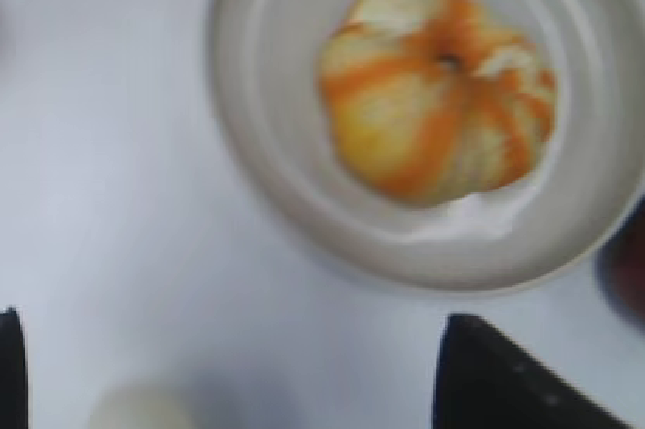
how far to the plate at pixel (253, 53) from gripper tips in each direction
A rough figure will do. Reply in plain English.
1 centimeter to the right, 0 centimeters up and 24 centimeters forward to get there.
